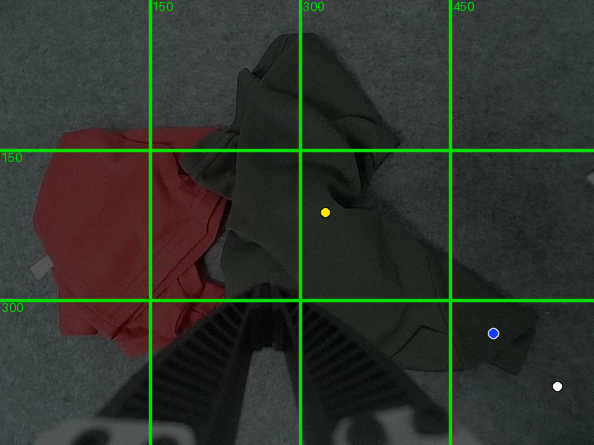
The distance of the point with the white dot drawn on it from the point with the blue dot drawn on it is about 2.0 inches.
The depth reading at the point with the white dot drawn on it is 10.6 inches.
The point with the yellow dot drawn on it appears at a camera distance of 10.0 inches.
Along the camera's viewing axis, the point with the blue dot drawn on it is 10.7 inches out.
